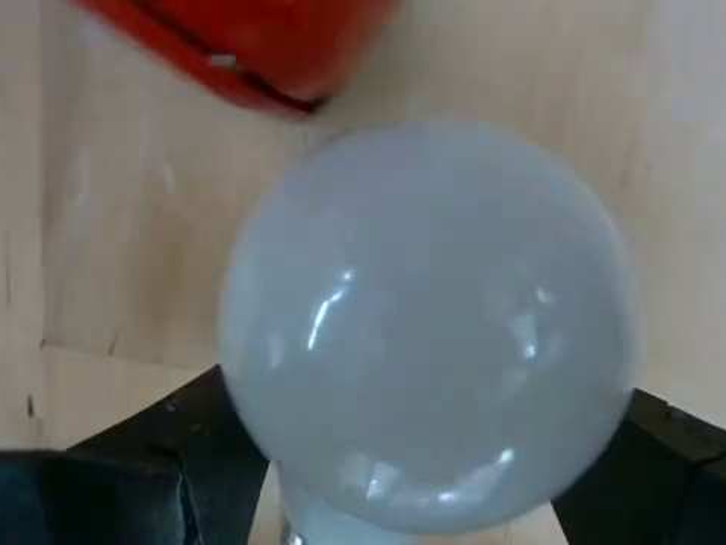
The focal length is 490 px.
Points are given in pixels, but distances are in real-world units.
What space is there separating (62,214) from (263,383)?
67mm

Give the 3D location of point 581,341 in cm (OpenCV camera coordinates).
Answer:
(3.1, 1.0, 7.1)

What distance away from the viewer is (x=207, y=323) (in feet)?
0.371

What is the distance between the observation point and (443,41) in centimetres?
10.0

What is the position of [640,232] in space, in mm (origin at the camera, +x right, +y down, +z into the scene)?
(63, -9, 114)

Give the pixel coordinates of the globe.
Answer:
(304, 507)

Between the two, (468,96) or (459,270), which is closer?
(459,270)

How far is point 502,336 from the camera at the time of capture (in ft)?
0.227

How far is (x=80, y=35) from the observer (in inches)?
3.71

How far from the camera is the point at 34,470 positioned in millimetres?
33

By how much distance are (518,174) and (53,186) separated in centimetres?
9.4

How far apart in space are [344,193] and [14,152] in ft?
0.256

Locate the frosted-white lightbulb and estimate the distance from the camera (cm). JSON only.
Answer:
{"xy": [431, 324], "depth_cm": 6.9}

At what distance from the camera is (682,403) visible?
127mm

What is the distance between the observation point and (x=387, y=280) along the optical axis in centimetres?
6.9

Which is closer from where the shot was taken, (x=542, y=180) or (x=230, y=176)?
(x=542, y=180)

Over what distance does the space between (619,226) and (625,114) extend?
0.024 metres

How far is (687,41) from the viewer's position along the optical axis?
10.3cm
